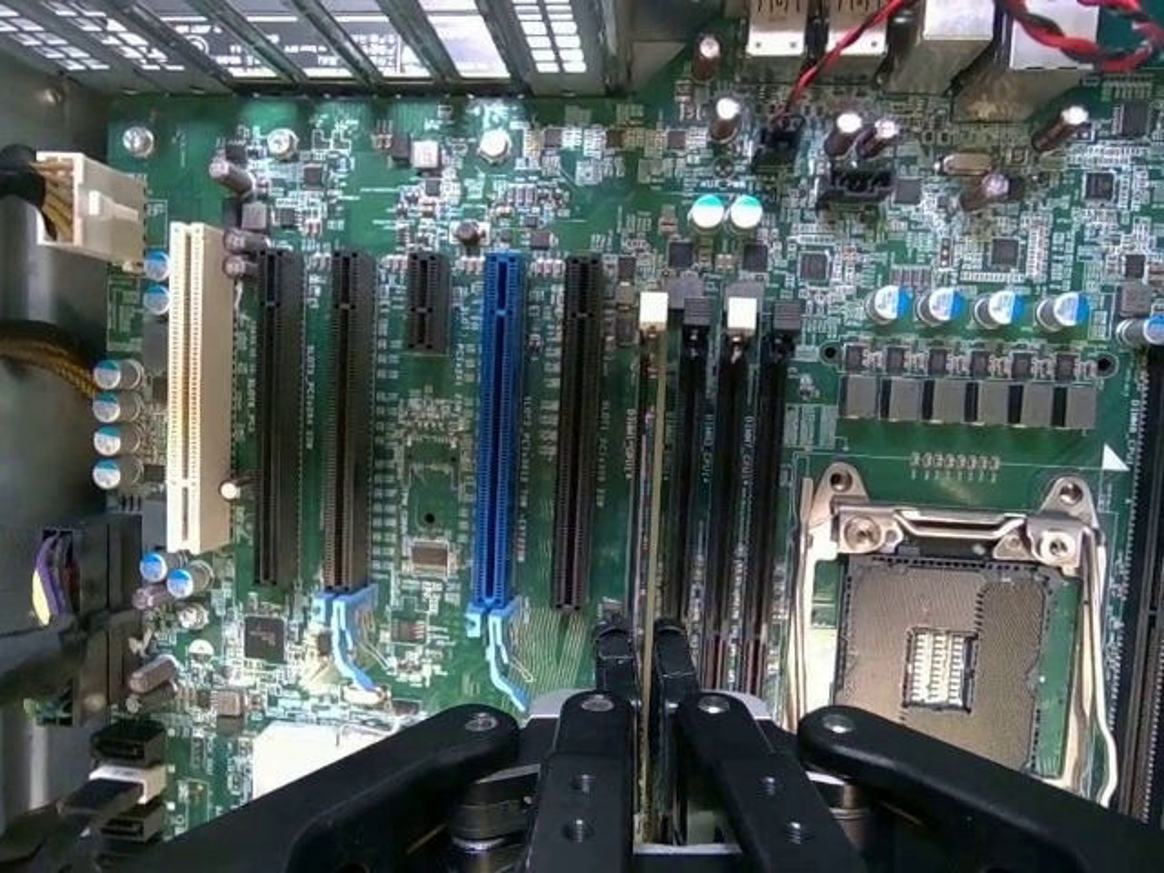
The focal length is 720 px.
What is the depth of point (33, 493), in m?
0.188
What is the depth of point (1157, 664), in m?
0.175
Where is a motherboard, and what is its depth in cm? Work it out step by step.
Location: (559, 364)
Edges: (140, 440), (1151, 404)
Size in the image = √((1151 − 140)² + (440 − 404)²) = 1012 px
Real size ≈ 26.5 cm
Depth = focal length × real size / size in the image = 720 × 26.5 / 1012 = 18.9 cm
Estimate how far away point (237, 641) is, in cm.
20.3
